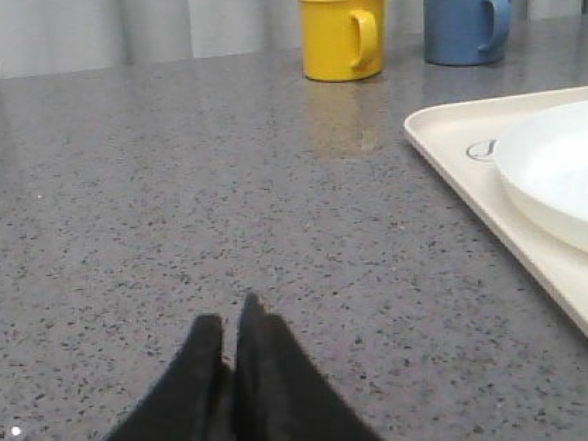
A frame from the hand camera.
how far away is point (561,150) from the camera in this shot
Estimated at 38.8cm.
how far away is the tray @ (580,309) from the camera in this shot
Estimated at 24.4cm.
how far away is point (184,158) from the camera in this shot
Estimated at 43.7cm.
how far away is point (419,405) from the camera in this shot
Estimated at 22.3cm.
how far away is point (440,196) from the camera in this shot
Estimated at 36.1cm.
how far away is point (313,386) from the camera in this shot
Estimated at 9.2cm.
